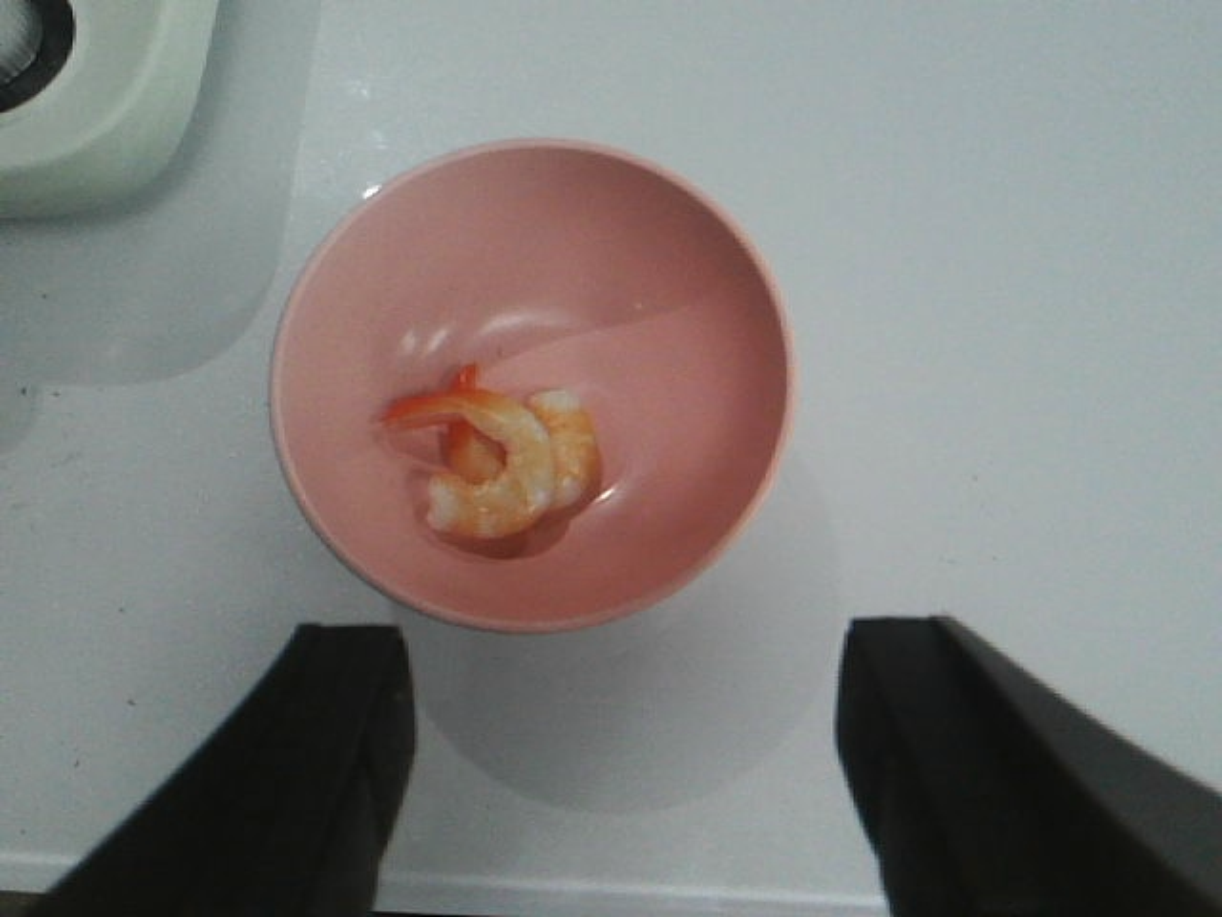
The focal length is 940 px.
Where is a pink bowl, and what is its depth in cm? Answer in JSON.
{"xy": [554, 262], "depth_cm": 29.3}
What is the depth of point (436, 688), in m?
0.279
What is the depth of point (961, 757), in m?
0.087
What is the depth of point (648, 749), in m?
0.274
